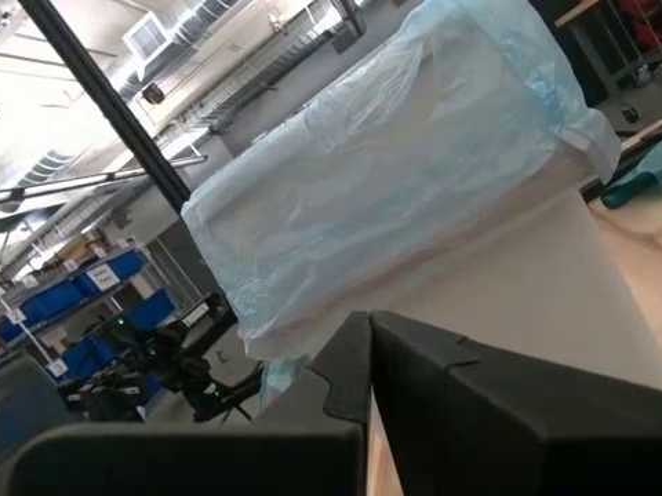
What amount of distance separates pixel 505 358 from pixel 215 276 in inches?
6.51

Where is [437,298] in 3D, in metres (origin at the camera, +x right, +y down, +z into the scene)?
(0.046, 0.022, 0.193)

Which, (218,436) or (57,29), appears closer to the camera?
(218,436)

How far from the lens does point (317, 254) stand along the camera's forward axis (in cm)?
18.8

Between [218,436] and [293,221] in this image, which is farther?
[293,221]

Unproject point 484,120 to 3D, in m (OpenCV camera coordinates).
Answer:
(0.060, -0.050, 0.175)

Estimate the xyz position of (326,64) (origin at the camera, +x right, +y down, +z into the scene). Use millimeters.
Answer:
(-55, -2022, 4914)

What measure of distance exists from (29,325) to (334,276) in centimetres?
385.9

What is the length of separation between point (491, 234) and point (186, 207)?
13.4 centimetres

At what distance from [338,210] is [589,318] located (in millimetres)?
120

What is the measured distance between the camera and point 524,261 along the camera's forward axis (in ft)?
0.621

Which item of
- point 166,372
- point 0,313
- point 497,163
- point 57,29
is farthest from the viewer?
point 0,313

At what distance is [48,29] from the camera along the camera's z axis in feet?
2.386

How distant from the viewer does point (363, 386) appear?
0.069 m

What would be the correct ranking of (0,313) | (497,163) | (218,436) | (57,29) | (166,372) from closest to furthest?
(218,436) < (497,163) < (57,29) < (166,372) < (0,313)

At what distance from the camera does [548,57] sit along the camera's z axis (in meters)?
0.180

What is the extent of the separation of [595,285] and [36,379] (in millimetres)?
1880

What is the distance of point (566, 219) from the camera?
0.186m

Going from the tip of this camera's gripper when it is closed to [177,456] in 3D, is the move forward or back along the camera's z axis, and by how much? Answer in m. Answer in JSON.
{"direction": "back", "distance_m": 0.073}

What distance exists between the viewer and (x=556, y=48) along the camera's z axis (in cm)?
18.6

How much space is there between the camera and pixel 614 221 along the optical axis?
1.918ft

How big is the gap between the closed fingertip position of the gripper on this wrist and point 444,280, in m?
0.091

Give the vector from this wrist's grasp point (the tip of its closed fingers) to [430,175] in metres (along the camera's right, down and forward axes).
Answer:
(0.031, -0.048, 0.069)

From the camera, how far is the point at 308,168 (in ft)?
0.603

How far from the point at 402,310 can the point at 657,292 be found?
1.139ft

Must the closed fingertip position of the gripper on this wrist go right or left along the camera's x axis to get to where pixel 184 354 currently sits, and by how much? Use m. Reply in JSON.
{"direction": "left", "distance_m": 0.304}
